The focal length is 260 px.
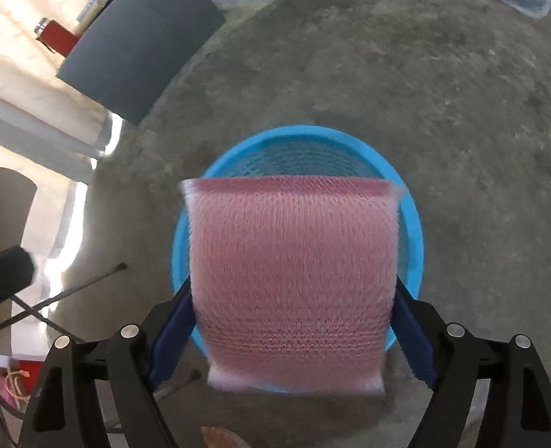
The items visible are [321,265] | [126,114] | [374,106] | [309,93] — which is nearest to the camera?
[321,265]

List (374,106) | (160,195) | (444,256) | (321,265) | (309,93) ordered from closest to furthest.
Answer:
1. (321,265)
2. (444,256)
3. (374,106)
4. (309,93)
5. (160,195)

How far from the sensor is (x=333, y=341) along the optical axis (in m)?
0.09

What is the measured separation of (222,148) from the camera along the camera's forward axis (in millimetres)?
598

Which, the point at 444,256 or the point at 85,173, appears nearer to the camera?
the point at 444,256

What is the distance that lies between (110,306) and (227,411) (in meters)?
0.47

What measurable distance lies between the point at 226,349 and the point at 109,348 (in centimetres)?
4.8

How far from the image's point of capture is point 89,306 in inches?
28.07

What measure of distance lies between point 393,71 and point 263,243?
0.56 meters

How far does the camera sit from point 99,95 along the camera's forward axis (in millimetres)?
662

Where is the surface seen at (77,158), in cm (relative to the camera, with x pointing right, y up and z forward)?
(-82.7, 25.5, 84.8)

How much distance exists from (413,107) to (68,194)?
1.24 m

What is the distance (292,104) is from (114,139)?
783 mm

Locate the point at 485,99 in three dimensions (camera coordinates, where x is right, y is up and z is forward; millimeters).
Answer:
(417, 246, 361)

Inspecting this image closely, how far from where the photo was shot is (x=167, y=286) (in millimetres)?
566

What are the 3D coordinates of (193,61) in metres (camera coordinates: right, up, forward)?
(-0.303, 0.573, 0.791)

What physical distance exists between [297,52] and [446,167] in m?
0.47

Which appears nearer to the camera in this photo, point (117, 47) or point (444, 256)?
point (444, 256)

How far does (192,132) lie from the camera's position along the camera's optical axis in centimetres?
66.4

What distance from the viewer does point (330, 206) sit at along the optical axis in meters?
0.11

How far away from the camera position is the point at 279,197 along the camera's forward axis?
10.7cm

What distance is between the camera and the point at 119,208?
2.418 feet

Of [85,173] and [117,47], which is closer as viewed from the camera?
[117,47]
